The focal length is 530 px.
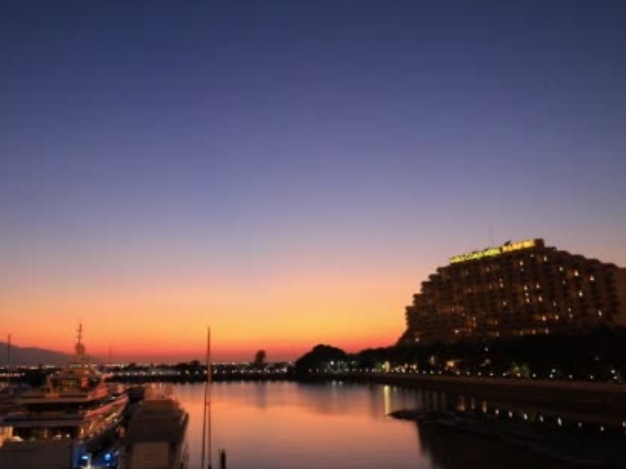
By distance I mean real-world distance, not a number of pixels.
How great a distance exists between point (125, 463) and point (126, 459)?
1.31 feet

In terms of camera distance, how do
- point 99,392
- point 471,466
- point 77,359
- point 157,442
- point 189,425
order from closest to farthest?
point 157,442 < point 471,466 < point 99,392 < point 77,359 < point 189,425

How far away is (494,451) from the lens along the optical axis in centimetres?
4918

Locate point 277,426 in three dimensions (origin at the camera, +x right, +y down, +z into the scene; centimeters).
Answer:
(-496, 2622, 7249)

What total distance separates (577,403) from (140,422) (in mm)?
59695

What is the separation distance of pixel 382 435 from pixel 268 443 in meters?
12.8

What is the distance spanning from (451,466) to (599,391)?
40.3m

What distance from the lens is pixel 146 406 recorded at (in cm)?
5283

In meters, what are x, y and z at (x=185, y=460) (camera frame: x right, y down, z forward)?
(-11.59, 20.48, 47.45)

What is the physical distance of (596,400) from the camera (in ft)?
242

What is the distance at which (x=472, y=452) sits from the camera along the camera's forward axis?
161 feet

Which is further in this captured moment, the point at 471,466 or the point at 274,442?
the point at 274,442

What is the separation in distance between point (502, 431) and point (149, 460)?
3855cm

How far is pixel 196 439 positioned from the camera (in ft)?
205

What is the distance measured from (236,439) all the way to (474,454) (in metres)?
27.3

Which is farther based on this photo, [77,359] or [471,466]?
[77,359]

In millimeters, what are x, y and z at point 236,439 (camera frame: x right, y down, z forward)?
(-9121, 24057, 62096)

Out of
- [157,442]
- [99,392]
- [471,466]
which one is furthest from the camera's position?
[99,392]

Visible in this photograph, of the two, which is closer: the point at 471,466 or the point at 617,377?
the point at 471,466

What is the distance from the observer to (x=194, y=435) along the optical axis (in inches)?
2562

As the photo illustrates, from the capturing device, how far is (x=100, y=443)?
160 feet

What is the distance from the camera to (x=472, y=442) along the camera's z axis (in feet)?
178

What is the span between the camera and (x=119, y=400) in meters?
63.9
